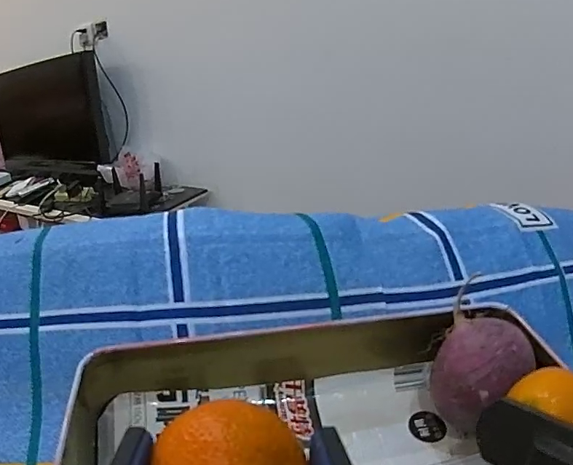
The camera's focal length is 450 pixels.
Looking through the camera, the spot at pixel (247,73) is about 1.314 m away.
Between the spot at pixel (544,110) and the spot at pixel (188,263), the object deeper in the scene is the spot at pixel (544,110).
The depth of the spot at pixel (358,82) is 1.174 m.
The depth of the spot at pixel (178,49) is 1.385 m.
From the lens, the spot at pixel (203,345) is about 0.177 m away.
